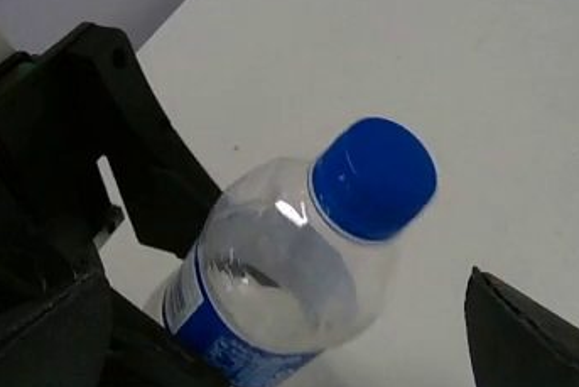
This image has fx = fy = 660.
**Splitting the image with a vertical line between the bottle at x=284, y=279 and the blue cap at x=373, y=179, is the bottle at x=284, y=279 in the right or left part?
(a) left (b) right**
(a)

**A curtain drawn across the picture starting from the left side would cover which first, the blue cap at x=373, y=179 or the bottle at x=284, y=279?
(a) the blue cap (b) the bottle**
(b)

**If you crop this photo from the bottom edge upward, is the blue cap at x=373, y=179 the last of the two to be cut away, compared with the bottle at x=284, y=279?
(a) no (b) yes**
(b)

